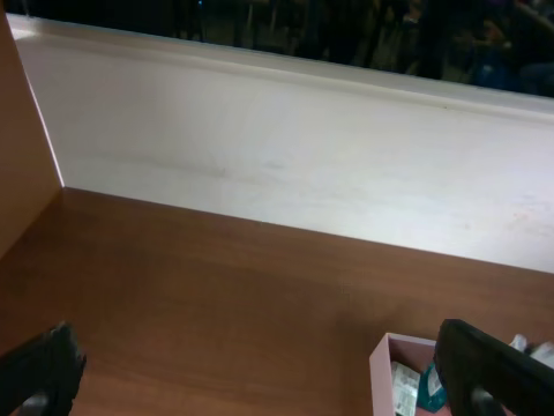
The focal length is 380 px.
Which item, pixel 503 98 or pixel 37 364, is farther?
pixel 503 98

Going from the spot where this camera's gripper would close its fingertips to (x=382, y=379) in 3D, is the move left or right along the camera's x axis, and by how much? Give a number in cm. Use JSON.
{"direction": "right", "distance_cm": 17.7}

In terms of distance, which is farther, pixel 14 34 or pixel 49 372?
pixel 14 34

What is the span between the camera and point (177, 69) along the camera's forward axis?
2.296 ft

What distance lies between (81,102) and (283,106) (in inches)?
16.73

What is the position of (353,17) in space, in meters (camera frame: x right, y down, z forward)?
(0.135, -0.336, 0.666)

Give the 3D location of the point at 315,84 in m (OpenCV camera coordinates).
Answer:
(0.070, -0.224, 0.688)

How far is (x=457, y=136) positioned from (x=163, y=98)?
577mm

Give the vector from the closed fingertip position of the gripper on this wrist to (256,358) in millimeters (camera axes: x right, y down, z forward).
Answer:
(-32, 235, 572)

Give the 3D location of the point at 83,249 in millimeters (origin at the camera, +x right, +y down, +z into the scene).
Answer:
(-420, 89, 795)

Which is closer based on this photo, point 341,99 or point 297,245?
point 341,99

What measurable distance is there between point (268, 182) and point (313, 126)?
17.0 cm

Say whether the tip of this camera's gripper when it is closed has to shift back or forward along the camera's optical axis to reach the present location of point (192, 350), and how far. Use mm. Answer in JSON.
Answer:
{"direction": "forward", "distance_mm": 568}

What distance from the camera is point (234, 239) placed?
870 millimetres

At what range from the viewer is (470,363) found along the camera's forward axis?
0.271ft

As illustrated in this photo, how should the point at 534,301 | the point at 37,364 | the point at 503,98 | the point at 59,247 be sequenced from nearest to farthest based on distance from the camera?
the point at 37,364 < the point at 503,98 < the point at 59,247 < the point at 534,301

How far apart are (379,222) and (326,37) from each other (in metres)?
0.421

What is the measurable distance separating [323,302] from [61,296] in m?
0.517

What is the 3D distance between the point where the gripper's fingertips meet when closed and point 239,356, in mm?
618

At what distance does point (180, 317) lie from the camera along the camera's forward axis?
707mm

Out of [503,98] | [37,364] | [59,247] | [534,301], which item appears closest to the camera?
[37,364]

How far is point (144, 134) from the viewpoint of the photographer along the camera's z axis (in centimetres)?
80.3

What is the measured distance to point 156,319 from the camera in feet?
2.286

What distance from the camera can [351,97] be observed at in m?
0.696

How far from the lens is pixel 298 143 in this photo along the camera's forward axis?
77.4 centimetres

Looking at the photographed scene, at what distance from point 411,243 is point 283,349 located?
0.421 m

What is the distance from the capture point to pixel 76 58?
0.706m
